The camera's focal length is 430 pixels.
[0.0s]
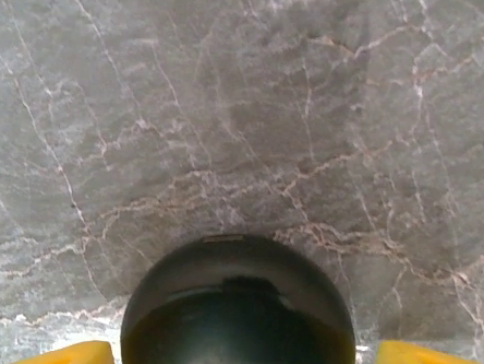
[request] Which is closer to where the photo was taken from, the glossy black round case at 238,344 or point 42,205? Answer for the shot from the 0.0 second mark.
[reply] the glossy black round case at 238,344
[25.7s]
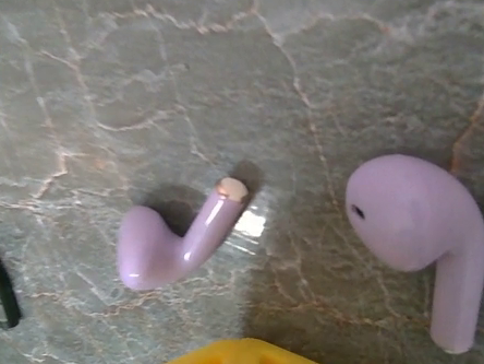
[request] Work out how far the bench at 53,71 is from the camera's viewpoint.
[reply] 88 millimeters
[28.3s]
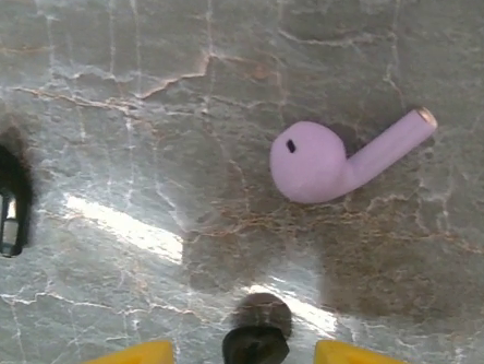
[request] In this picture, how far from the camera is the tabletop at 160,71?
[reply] 94 millimeters
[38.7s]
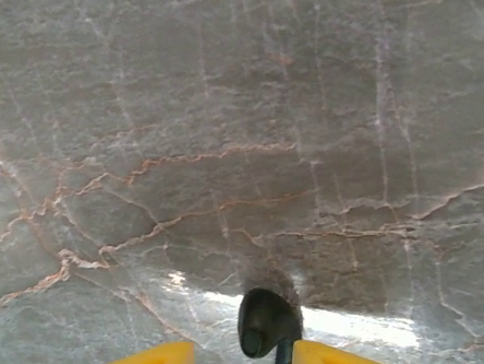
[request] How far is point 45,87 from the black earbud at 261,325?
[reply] 76 millimeters
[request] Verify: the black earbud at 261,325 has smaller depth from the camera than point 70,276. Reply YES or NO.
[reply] YES
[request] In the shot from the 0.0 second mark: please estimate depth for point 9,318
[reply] 109 millimeters
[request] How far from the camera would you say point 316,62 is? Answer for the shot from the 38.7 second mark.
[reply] 90 millimeters
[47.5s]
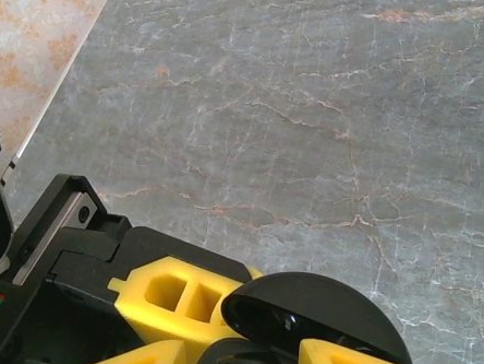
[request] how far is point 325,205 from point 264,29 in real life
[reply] 186 millimeters
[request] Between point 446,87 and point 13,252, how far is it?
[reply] 287 millimeters
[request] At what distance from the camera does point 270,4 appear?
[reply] 409 millimeters
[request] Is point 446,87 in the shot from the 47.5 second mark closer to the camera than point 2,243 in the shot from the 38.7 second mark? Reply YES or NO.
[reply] NO
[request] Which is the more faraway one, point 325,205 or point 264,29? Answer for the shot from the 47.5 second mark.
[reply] point 264,29
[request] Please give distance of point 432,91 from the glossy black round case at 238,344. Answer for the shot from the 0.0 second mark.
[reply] 62 millimeters
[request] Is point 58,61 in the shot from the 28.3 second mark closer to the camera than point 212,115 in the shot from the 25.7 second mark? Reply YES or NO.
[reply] NO
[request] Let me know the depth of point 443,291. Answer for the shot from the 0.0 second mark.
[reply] 94 millimeters
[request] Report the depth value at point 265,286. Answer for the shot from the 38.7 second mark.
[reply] 106 millimeters
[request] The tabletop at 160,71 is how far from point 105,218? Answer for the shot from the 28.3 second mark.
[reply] 40 millimeters
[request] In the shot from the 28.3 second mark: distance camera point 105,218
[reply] 108 millimeters
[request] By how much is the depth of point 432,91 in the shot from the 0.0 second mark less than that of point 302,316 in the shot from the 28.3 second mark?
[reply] 21 millimeters
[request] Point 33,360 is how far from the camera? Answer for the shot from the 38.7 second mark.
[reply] 128 millimeters
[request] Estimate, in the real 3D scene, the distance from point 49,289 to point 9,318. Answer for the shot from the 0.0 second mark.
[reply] 16 millimeters
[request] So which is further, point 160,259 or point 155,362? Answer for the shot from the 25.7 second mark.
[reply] point 155,362
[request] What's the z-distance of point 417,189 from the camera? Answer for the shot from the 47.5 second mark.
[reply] 290 millimeters
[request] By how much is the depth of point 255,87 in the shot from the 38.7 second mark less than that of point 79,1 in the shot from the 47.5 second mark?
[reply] 529 millimeters
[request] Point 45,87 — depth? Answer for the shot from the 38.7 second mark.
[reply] 102 millimeters
